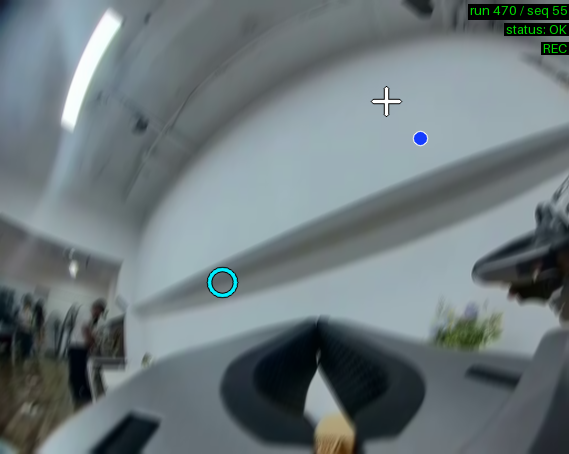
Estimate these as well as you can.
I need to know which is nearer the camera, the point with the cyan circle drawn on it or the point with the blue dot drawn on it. the point with the blue dot drawn on it
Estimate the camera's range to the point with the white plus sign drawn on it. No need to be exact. ~62 centimeters
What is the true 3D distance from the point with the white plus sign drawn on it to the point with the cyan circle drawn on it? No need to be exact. ~135 centimeters
